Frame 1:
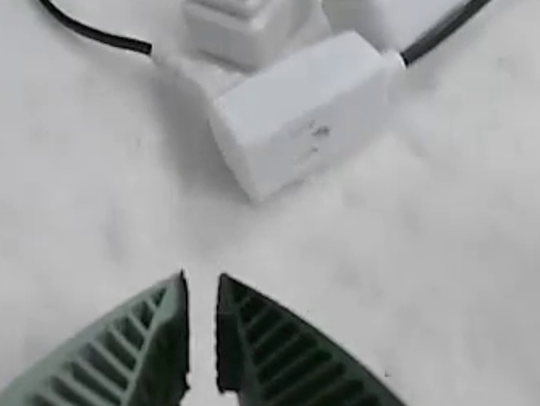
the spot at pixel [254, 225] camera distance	214 mm
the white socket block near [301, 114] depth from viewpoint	209 mm
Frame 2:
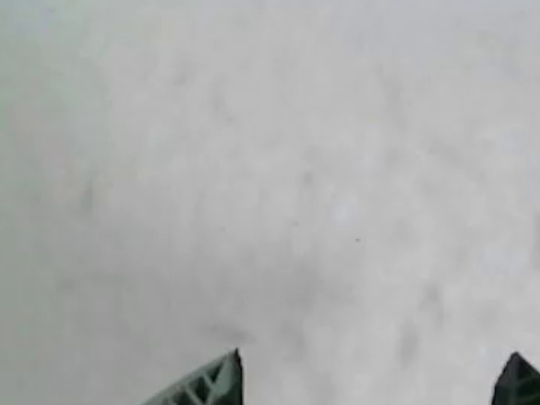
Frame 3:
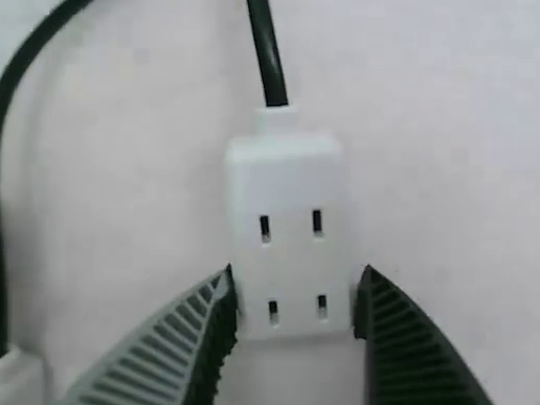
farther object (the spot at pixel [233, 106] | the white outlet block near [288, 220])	The spot at pixel [233, 106]
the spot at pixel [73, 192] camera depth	144 mm
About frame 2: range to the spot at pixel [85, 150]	204 mm
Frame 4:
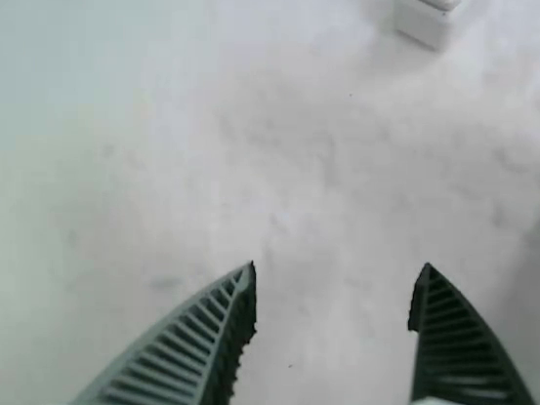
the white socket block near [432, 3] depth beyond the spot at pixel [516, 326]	28 mm
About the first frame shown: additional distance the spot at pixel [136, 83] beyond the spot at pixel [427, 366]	59 mm
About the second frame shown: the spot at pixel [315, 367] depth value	175 mm
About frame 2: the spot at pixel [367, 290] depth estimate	181 mm
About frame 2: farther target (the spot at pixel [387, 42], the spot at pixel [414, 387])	The spot at pixel [387, 42]
